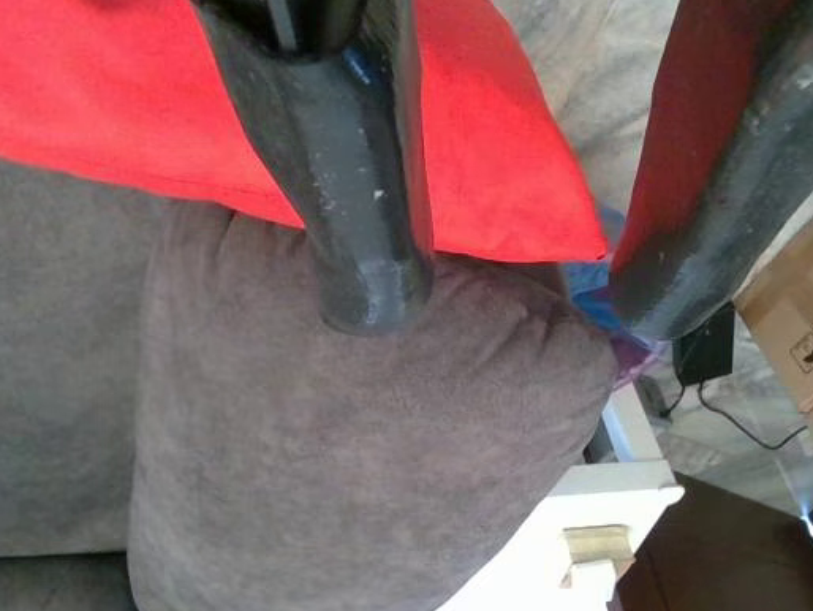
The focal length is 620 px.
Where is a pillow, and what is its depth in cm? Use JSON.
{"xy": [329, 477], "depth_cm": 33.5}
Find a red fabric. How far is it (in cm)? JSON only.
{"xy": [90, 76], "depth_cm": 21.6}
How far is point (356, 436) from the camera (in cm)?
31.6
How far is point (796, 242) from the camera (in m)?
1.012
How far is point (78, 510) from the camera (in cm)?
55.1
